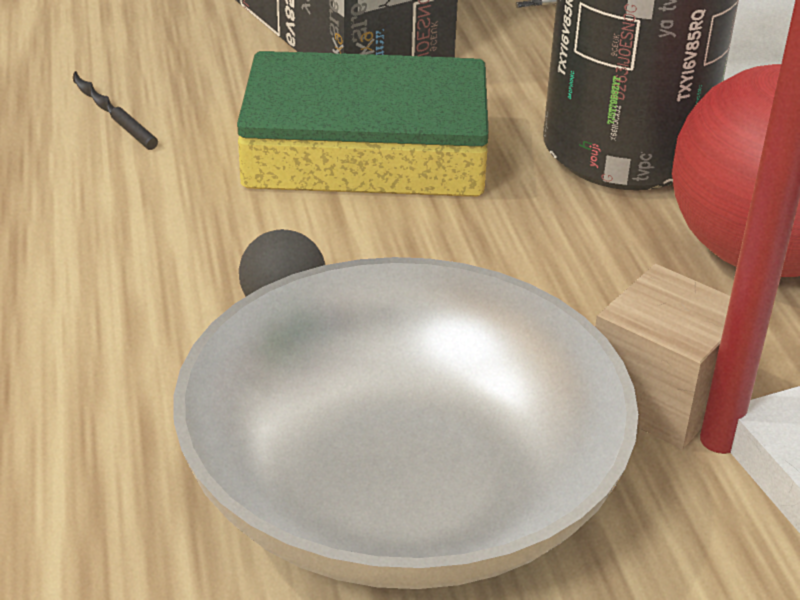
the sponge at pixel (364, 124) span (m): 0.089
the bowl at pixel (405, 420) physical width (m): 0.119
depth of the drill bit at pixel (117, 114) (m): 0.520
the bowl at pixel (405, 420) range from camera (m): 0.386
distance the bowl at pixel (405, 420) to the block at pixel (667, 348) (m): 0.077
